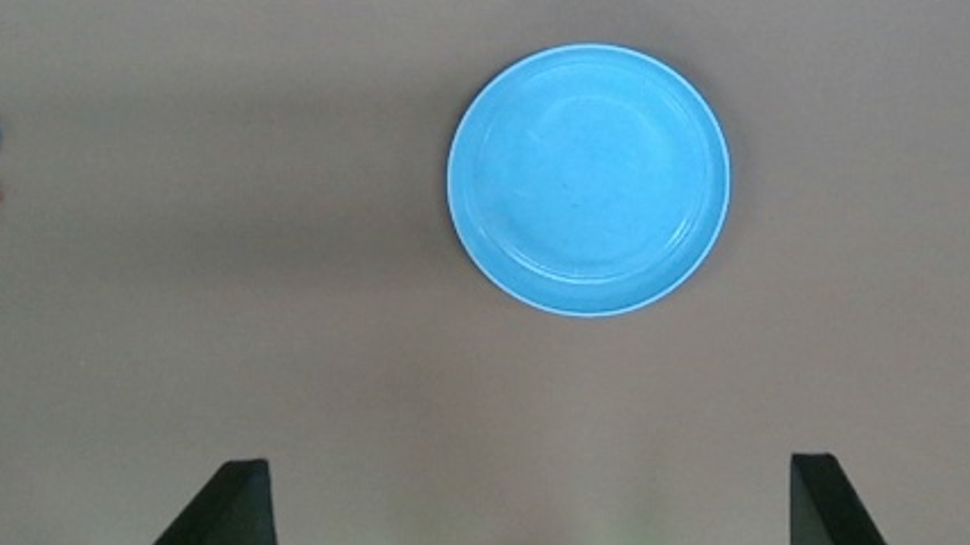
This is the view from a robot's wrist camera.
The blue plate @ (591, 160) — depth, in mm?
628 mm.

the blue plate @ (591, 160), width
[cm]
19.5 cm wide.

